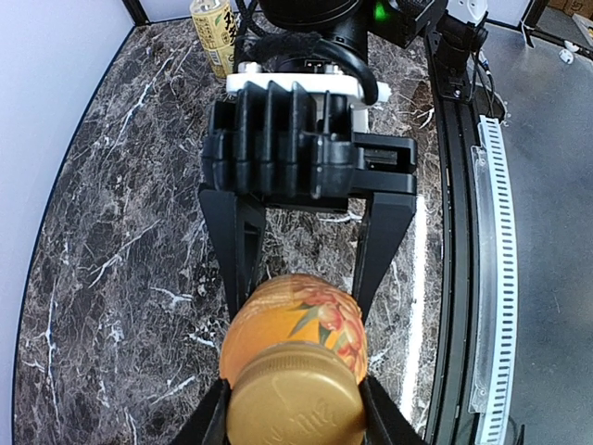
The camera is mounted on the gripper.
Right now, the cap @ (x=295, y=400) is 20 millimeters from the gripper tips.
